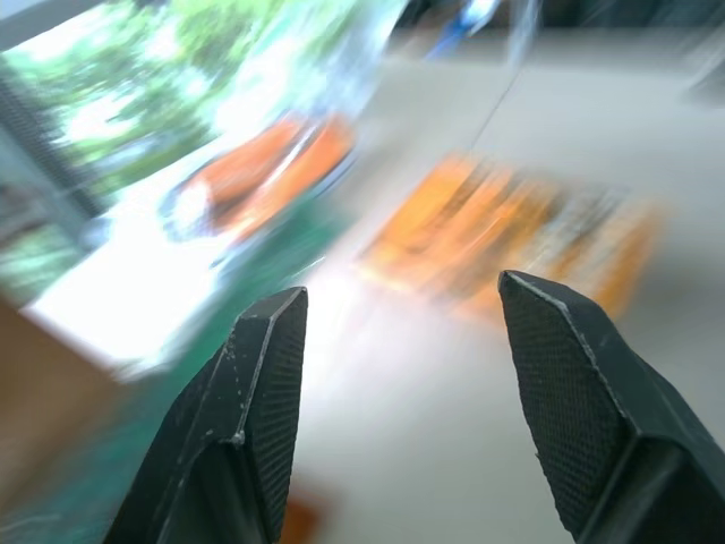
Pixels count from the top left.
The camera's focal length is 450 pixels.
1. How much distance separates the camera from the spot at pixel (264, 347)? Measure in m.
approximately 0.070 meters
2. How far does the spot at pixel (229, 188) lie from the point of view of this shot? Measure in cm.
approximately 49.5 centimeters
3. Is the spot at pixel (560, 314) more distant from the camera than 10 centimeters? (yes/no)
no
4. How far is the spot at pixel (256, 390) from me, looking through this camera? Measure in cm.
approximately 6.5 centimeters
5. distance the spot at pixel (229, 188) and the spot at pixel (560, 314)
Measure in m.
approximately 0.469 meters
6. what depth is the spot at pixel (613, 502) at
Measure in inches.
approximately 2.4 inches
